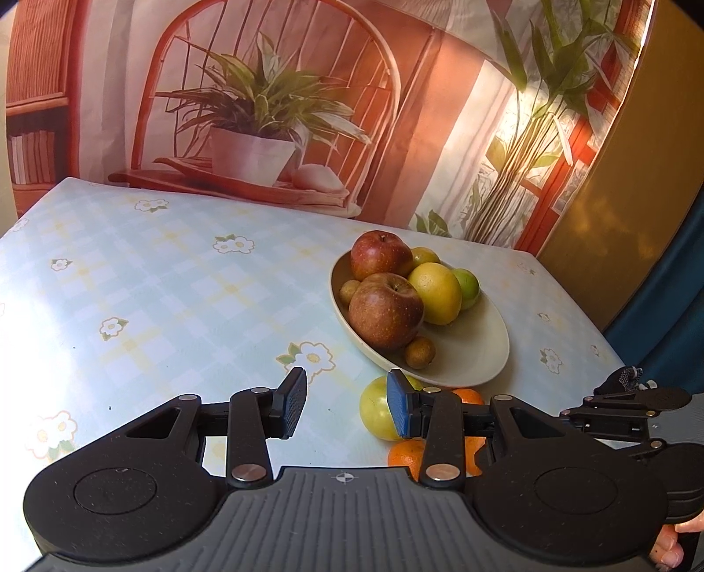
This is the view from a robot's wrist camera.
Input: What is the distance between the camera and point (164, 216)?
Output: 13.5 inches.
Input: How far into the scene is point (516, 313), counting from the camera?
Output: 16.3 inches.
Input: Is point (460, 557) further away from the camera than point (528, 101)? True or false?
Output: False.
Input: From point (459, 307), how far is point (460, 557)?
Output: 11.3 inches.
Input: Point (459, 307) — depth?
Output: 12.1 inches.
